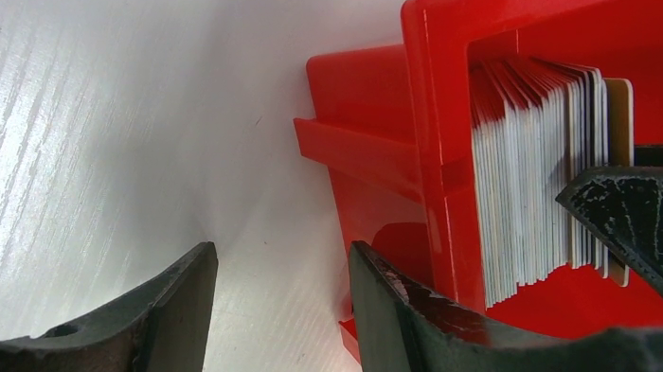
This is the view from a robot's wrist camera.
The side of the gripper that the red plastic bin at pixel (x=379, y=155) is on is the right.
